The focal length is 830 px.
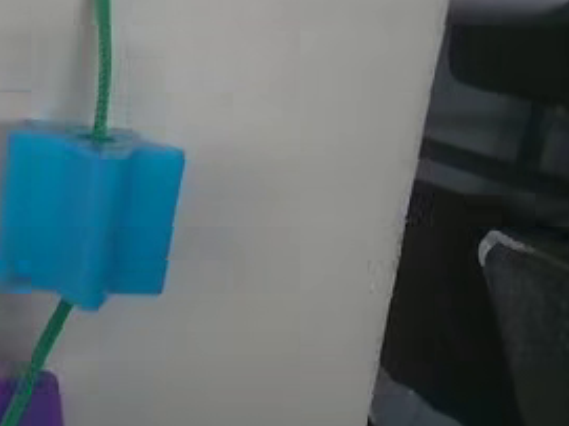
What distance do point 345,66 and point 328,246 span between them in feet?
0.116

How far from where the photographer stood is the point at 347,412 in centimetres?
18.1

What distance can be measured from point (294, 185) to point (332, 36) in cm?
2.8

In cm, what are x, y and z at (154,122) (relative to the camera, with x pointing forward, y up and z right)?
(13.7, 1.5, -2.2)

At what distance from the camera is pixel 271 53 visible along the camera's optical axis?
144 millimetres

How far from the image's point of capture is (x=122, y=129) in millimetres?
134

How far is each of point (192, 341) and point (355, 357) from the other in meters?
0.038

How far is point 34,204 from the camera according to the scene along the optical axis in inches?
4.41

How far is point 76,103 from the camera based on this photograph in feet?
0.424

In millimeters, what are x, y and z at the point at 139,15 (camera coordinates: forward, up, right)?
(129, 31, -23)

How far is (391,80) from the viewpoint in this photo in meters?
0.157

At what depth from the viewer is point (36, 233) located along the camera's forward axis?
113mm

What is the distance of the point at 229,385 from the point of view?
0.166 m

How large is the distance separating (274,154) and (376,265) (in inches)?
1.38

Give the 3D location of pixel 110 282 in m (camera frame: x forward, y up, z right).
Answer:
(0.119, -0.010, -0.025)

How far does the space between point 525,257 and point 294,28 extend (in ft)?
0.207

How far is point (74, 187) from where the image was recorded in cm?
11.1
